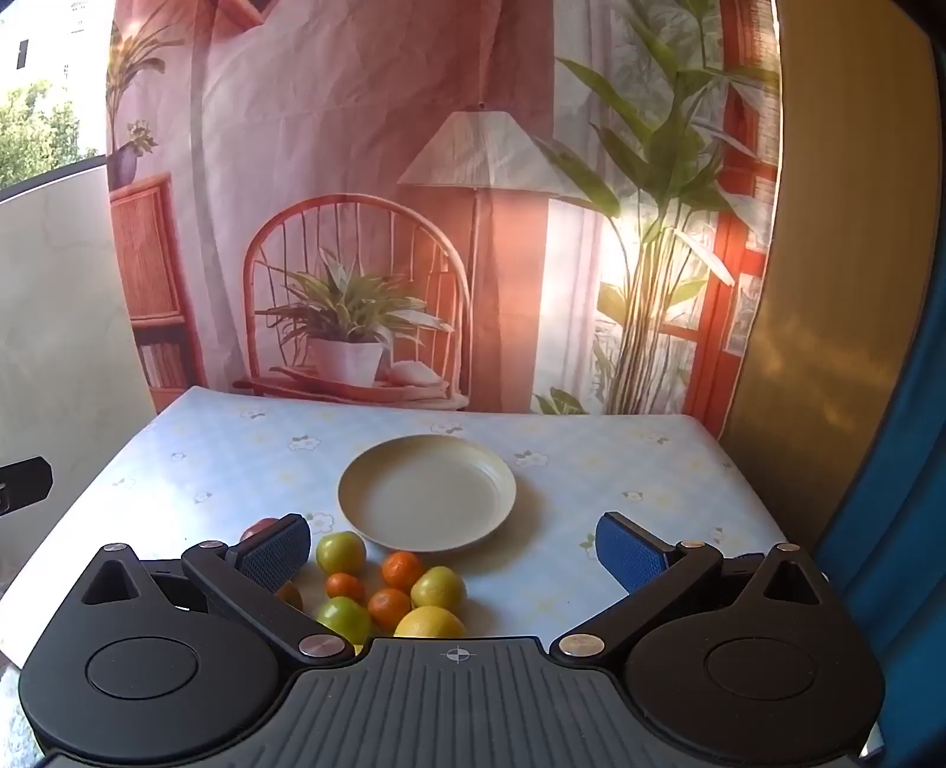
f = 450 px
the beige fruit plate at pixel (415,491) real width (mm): 194
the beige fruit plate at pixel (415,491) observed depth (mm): 505
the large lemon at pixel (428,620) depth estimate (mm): 302
